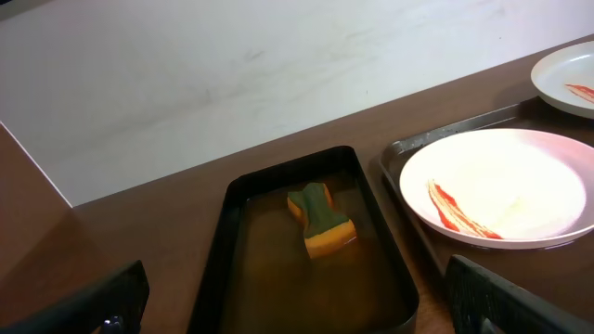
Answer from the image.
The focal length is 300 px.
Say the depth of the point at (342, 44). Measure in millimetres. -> I'd say 557 mm.
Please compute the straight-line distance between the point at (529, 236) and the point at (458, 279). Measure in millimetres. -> Around 239 mm, point to point.
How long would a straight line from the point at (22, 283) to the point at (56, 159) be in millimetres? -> I'd say 269 mm.
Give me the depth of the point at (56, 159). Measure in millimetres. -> It's roughly 641 mm from the lens.
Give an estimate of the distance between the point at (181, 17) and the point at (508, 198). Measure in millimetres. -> I get 557 mm.
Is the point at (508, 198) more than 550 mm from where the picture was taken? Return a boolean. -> false
